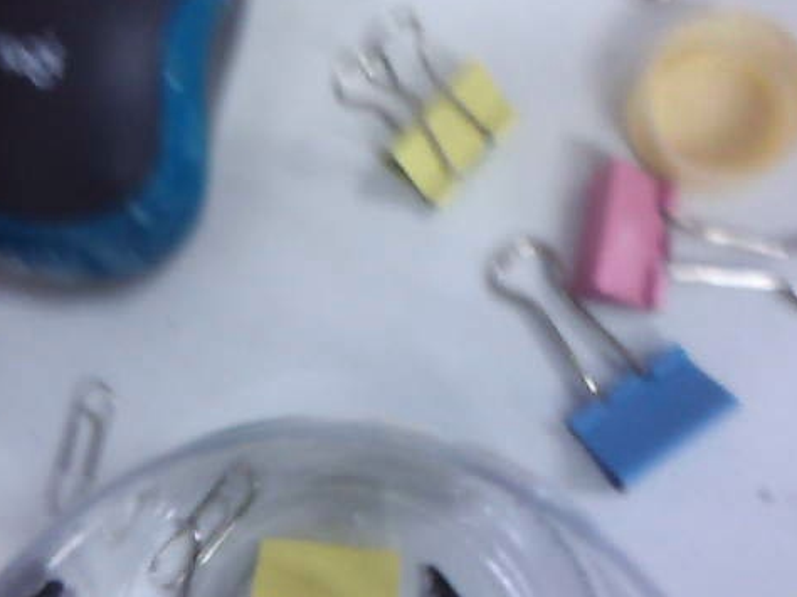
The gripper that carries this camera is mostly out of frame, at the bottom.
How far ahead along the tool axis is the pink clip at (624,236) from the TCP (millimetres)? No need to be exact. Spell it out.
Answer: sixty-eight millimetres
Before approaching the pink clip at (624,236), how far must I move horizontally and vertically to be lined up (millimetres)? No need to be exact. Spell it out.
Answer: right by sixty-seven millimetres, then up by eighteen millimetres
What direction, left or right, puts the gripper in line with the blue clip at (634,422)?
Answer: right
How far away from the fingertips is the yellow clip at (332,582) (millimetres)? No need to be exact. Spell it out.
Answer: fifty-one millimetres
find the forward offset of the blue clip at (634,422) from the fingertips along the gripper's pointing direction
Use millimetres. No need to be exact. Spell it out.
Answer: forty-seven millimetres
